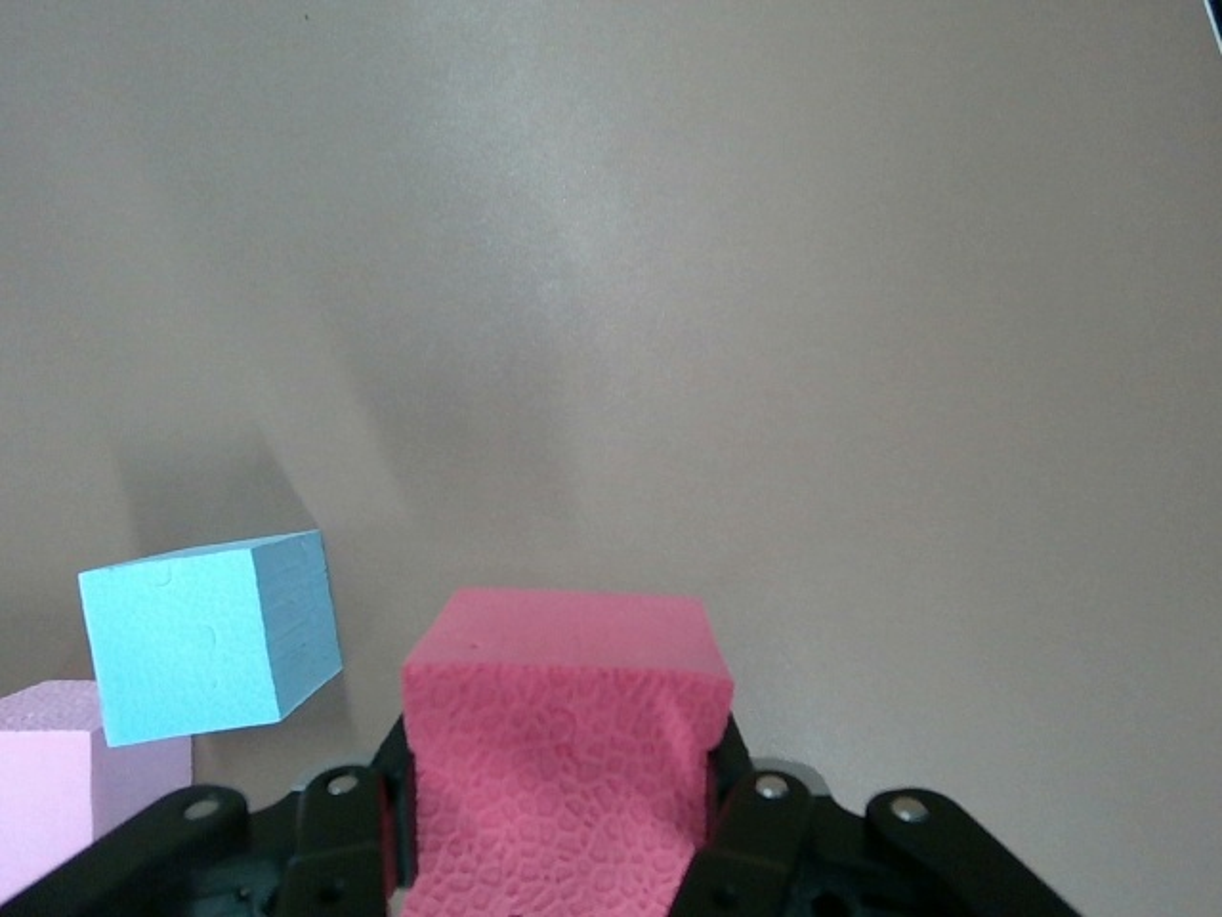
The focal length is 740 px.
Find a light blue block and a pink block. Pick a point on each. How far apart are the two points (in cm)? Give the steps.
Light blue block: pixel (214, 639), depth ~ 24.5 cm
Pink block: pixel (566, 715), depth ~ 12.4 cm
Gap across the image ~ 12.7 cm
Depth gap = 24.5 - 12.4 = 12.1 cm
Straight-line distance = sqrt(gap across the image**2 + depth gap**2) = sqrt(12.7**2 + 12.1**2) = 17.5 cm
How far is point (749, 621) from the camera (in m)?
0.309
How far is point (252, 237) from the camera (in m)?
0.300
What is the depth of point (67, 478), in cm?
30.3
